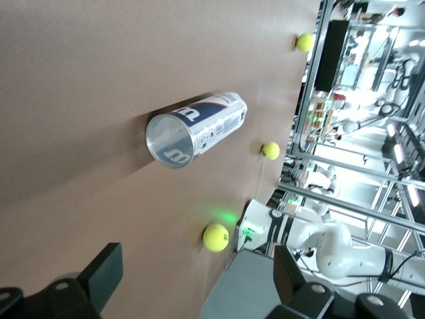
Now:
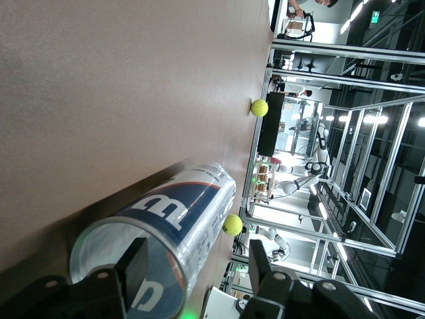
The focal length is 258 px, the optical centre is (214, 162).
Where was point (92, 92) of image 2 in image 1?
[149, 54]
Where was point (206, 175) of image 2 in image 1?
[220, 99]
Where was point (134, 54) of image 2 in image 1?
[170, 28]
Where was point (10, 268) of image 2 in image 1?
[125, 130]
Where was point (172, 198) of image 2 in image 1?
[192, 108]
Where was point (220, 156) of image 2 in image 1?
[254, 89]
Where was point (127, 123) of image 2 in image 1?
[168, 68]
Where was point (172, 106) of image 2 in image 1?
[199, 54]
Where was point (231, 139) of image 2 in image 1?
[267, 75]
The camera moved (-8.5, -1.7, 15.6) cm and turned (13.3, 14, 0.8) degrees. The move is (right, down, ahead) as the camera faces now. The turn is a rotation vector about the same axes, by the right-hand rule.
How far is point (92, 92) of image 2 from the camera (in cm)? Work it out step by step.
In image 1: (149, 54)
Lens distortion: small
With the camera's turn undone = (149, 54) rotated by (-13.3, -14, -0.8) degrees = (82, 114)
Disparity in y = 114 - 92 = 22 px
Pixels from centre = 114 - 162 = -48 px
Depth = (focal length * move down - pixels from centre * move ahead) / disparity = (258 * (-1.7) - (-48) * 15.6) / 22 = (-438.6 - (-748.8)) / 22 = 310.2 / 22 = 14.1 cm
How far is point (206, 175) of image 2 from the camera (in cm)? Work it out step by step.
In image 1: (220, 99)
Lens distortion: small
With the camera's turn undone = (220, 99) rotated by (-13.3, -14, -0.8) degrees = (156, 160)
Disparity in x = 156 - 206 = -50 px
Pixels from centre = 156 - 214 = -58 px
Depth = (focal length * move right - pixels from centre * move ahead) / disparity = (258 * (-8.5) - (-58) * 15.6) / (-50) = (-2193 - (-904.8)) / (-50) = -1288.2 / (-50) = 25.8 cm
